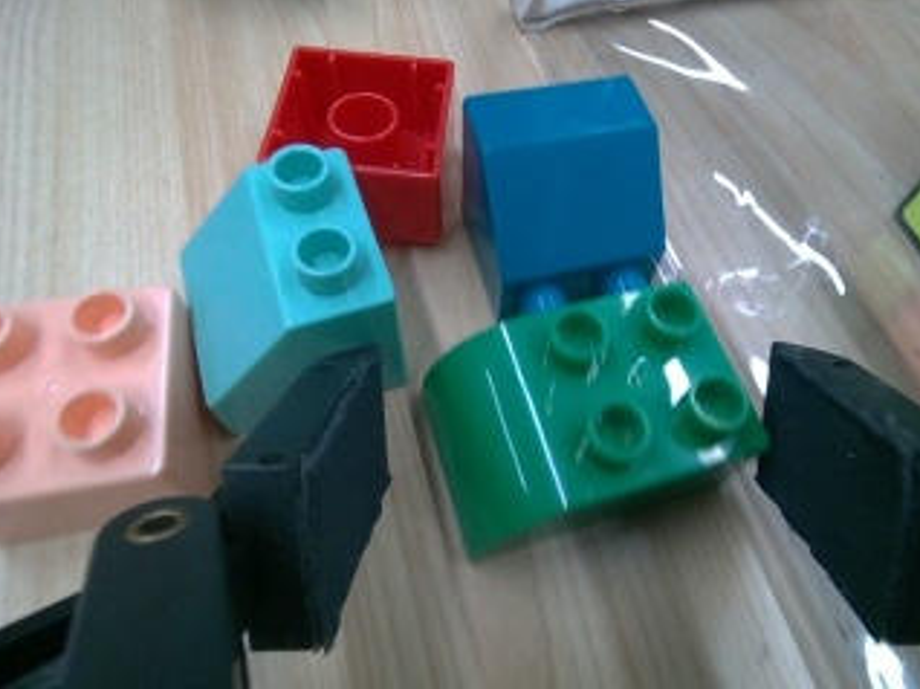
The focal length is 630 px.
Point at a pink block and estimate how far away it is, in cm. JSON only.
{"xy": [39, 409], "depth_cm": 8.8}
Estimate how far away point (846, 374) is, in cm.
7.7
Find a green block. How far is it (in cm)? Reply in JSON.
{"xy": [588, 415], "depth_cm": 9.4}
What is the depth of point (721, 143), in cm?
15.2
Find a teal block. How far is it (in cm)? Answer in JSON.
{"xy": [287, 285], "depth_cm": 9.1}
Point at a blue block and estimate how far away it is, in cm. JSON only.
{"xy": [562, 180], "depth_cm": 10.6}
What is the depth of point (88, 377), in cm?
9.1
